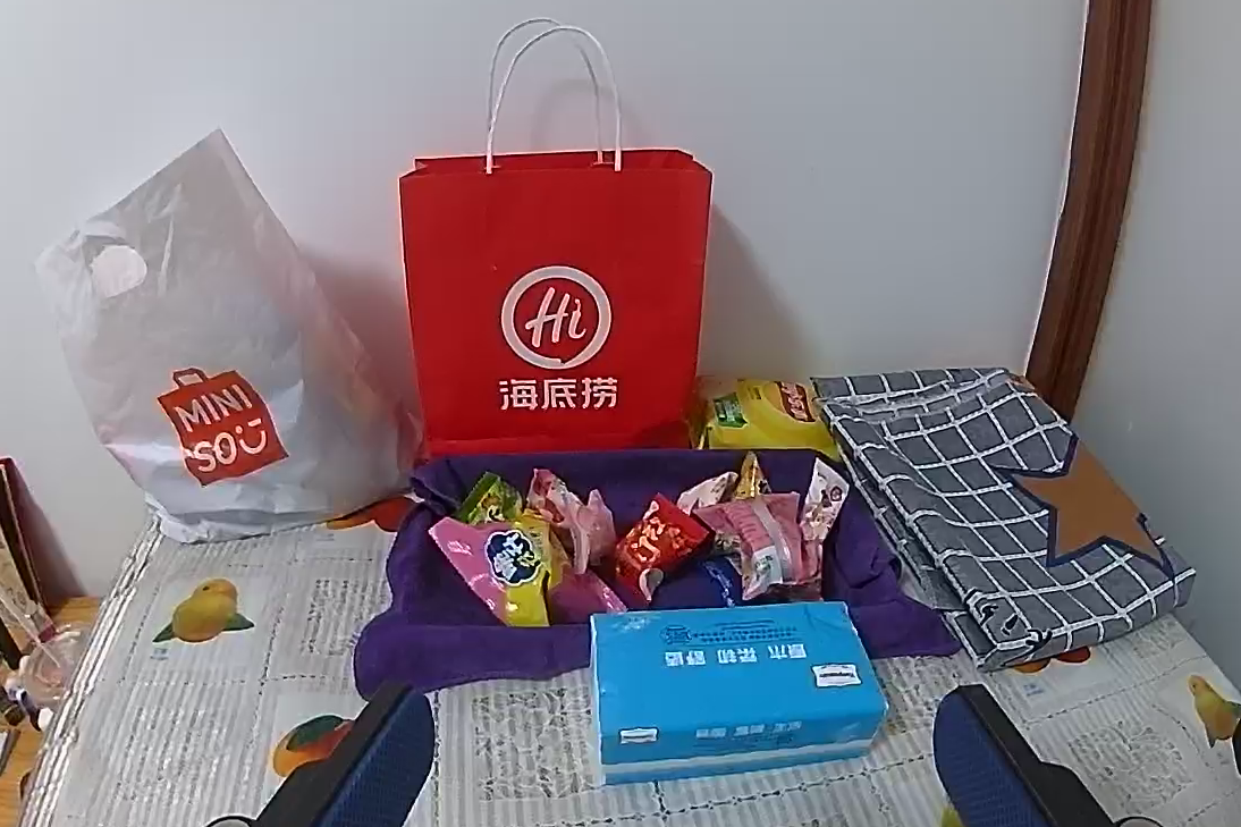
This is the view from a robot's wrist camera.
How wide is the blue tissue box at pixel <737, 689> where the fingers would close on it?
92 mm

Camera-to-white plastic bag at pixel <214, 366> range?
409 mm

Please tell me the depth of the purple cloth at pixel <435, 638> as seen from the camera.
398 mm

What's the depth to the red paper bag at pixel <555, 275>?
494 mm

Find the depth of the blue tissue box at pixel <737, 689>.
355 mm

